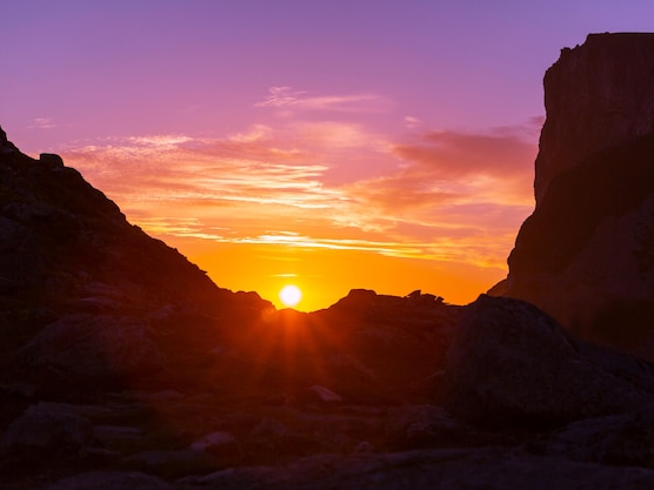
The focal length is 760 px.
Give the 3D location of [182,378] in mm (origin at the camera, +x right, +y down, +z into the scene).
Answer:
(-5774, 5377, 30749)

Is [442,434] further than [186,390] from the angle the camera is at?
No

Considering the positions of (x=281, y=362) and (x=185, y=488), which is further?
(x=281, y=362)

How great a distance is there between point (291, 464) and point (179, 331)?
94.5 ft

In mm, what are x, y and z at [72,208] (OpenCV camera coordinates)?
(-24450, -3499, 73823)

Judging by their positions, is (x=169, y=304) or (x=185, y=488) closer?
(x=185, y=488)

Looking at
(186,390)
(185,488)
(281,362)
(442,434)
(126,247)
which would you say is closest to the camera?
(185,488)

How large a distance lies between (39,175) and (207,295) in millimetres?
25182

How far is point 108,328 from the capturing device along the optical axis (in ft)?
95.9

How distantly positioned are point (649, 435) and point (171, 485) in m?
9.26

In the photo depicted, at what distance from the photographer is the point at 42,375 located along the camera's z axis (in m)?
28.0

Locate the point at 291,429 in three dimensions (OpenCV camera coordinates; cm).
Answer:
(-100, 514, 2128)

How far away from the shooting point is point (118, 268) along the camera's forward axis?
6158cm

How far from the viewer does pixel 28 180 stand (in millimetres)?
75523

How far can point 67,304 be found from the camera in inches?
1777

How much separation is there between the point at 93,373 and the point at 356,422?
1052 cm

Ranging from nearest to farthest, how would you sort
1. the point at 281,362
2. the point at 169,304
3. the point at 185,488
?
the point at 185,488, the point at 281,362, the point at 169,304

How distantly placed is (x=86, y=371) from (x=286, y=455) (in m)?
12.0

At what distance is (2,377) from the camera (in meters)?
28.3

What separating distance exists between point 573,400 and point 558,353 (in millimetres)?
1758

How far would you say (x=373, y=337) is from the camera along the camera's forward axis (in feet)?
135

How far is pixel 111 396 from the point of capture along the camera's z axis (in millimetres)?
27152

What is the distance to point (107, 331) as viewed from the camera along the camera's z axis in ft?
95.2
